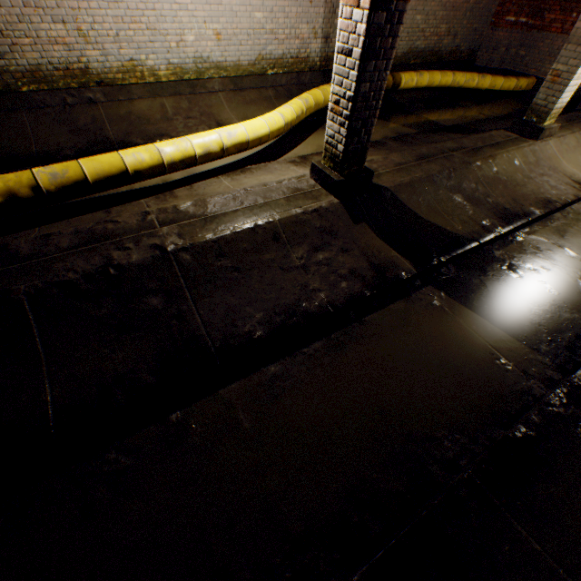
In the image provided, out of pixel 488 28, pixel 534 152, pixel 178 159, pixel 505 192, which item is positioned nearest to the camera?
pixel 178 159

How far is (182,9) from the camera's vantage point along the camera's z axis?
5621 millimetres

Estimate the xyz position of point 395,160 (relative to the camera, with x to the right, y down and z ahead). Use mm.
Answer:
(1731, -2151, 4797)

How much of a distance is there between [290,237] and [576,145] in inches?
277

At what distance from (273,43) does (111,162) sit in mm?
5485

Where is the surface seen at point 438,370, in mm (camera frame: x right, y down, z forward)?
(1424, 771, 2787)

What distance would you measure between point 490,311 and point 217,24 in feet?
24.4

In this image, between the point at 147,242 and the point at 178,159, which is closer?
the point at 147,242

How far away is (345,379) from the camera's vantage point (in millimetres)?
2668

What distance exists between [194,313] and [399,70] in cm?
1019

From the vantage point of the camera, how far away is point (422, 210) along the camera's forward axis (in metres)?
4.23

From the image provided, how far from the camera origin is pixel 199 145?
4.32 metres

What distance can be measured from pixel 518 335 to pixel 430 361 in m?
1.14

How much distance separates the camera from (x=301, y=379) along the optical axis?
2.64 m

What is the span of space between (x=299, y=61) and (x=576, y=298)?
773cm

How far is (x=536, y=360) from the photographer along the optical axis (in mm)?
2926

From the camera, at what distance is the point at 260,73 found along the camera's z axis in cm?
709

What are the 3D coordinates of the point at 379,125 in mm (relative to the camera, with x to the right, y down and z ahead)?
(2208, -4110, 7246)

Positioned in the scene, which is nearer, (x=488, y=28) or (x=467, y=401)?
(x=467, y=401)

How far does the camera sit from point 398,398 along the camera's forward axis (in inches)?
102

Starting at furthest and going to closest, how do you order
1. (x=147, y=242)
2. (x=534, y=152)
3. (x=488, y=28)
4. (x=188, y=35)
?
(x=488, y=28)
(x=188, y=35)
(x=534, y=152)
(x=147, y=242)

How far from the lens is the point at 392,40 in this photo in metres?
2.93

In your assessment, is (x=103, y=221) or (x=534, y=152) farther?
(x=534, y=152)
